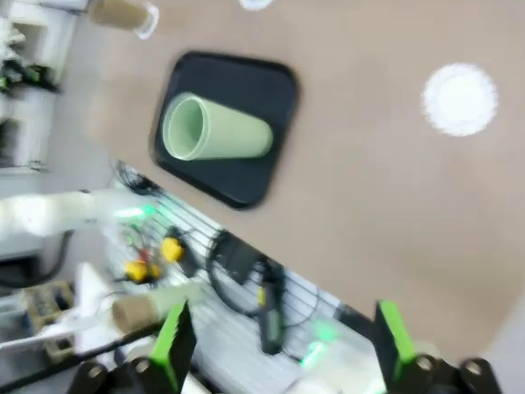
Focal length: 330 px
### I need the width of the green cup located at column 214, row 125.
3.0 in

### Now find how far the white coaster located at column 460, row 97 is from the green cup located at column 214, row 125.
12.9 in

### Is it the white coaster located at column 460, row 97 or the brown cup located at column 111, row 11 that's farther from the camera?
The brown cup

